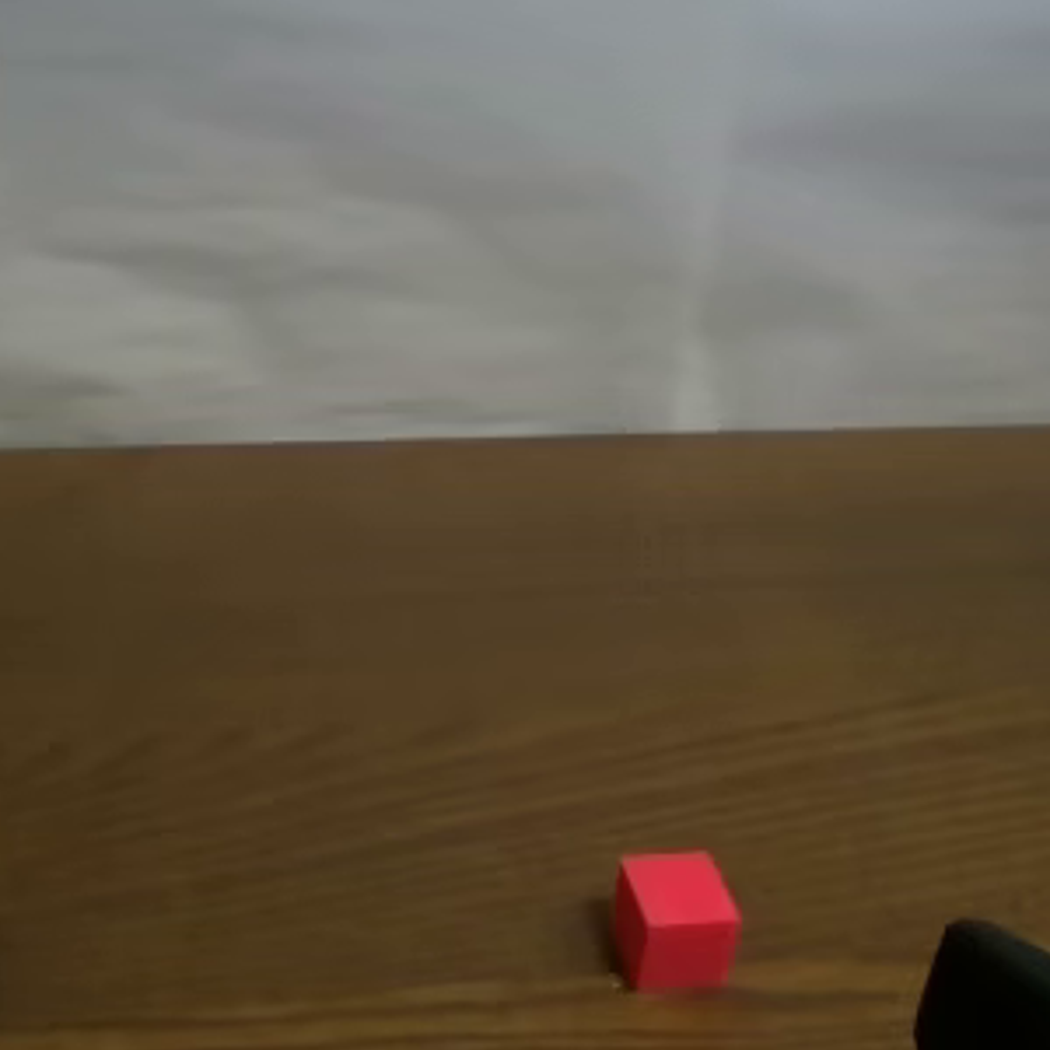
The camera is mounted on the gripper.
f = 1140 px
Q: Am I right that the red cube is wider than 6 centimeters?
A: No
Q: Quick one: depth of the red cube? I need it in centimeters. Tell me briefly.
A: About 30.3 centimeters.
